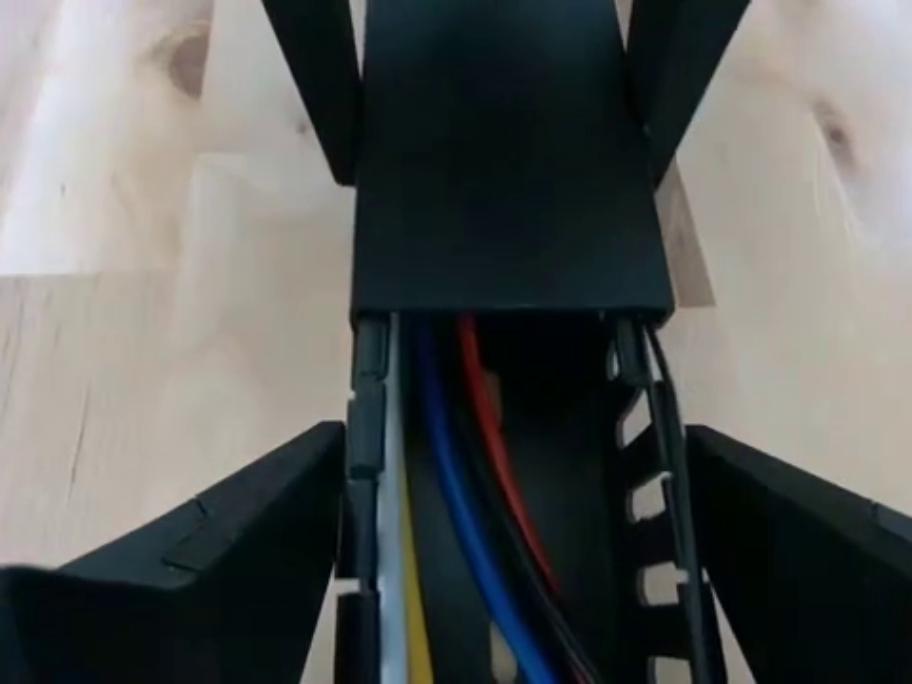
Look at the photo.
L/R offset to the black cover seen at <510, 154> from the tips?
0.3 centimeters left

How much more must the gripper move forward for its fingers to be level with the black cover seen at <510, 154>?
1.5 centimeters

In image space from the wrist cam, does the gripper go up or down toward the black cover seen at <510, 154>?
up

